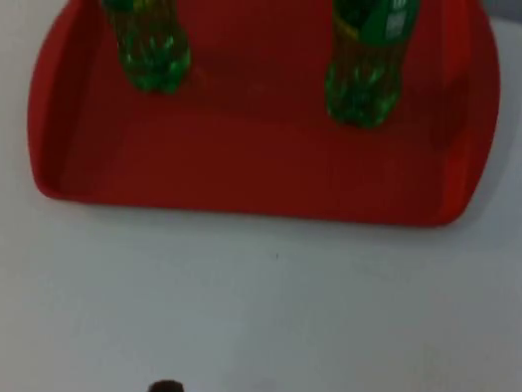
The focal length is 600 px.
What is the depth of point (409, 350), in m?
0.430
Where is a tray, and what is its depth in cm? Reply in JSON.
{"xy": [253, 149], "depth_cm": 51.1}
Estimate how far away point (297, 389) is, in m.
0.429
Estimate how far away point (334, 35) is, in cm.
43.8
